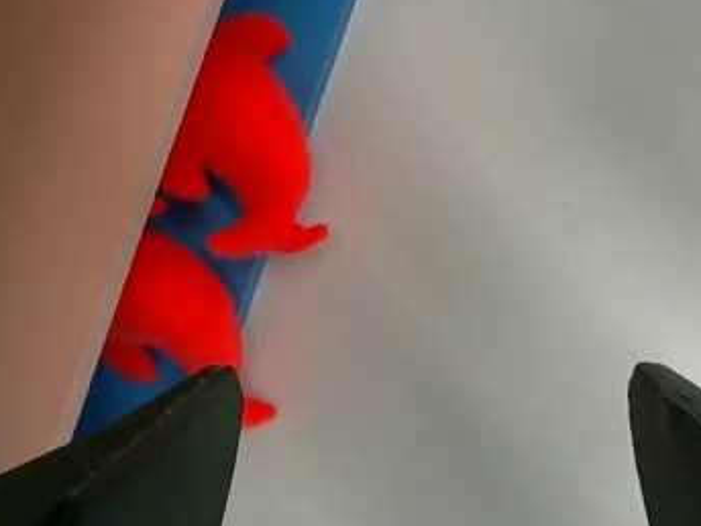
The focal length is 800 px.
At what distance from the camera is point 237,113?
0.449 metres

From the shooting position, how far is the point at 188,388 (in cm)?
13.4

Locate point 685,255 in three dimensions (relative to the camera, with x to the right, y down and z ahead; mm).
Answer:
(182, -4, 418)

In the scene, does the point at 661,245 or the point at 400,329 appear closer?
the point at 661,245

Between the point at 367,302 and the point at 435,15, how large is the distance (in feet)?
0.590

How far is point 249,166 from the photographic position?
1.475 ft

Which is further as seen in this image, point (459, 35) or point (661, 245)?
point (459, 35)

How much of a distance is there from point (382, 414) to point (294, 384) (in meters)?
0.057

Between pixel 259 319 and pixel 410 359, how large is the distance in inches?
3.88

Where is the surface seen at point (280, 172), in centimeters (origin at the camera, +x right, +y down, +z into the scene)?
(-3.8, -5.0, 44.7)

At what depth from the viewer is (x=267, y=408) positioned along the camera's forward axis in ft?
1.542

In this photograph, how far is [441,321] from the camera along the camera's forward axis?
45.7 centimetres

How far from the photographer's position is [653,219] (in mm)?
427

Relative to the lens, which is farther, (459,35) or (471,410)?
(459,35)

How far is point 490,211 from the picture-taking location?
45.7cm

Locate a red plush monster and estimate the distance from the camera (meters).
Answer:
(237,162), 0.452 meters

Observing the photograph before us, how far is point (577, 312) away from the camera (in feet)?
1.418

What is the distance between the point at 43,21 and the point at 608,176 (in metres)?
0.301
